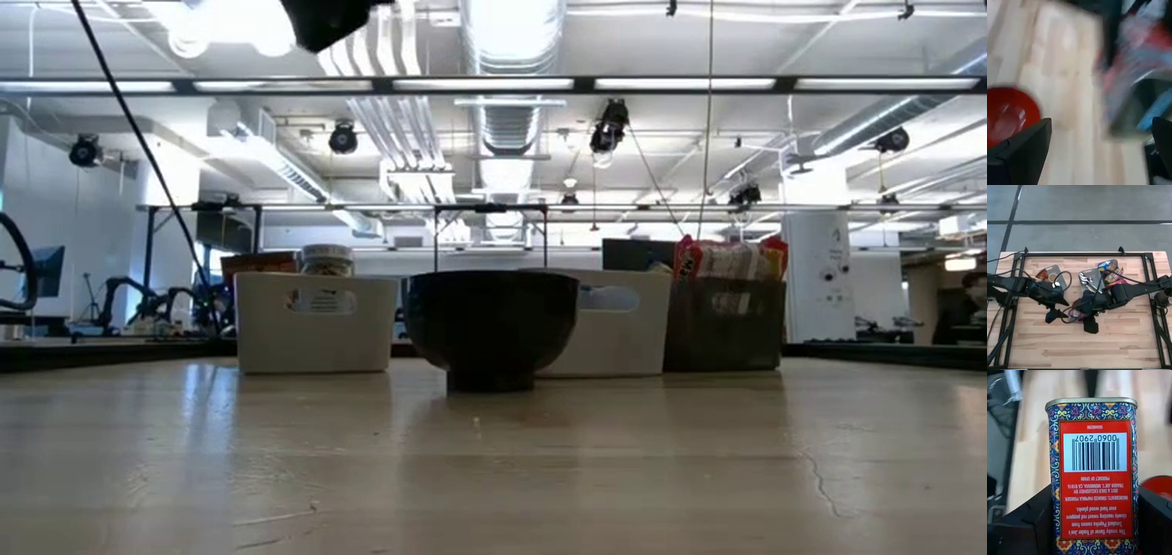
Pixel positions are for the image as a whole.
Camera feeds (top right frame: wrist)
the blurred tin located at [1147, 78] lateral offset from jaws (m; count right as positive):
+0.02
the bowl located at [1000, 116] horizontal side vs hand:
left
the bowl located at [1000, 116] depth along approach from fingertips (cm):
16
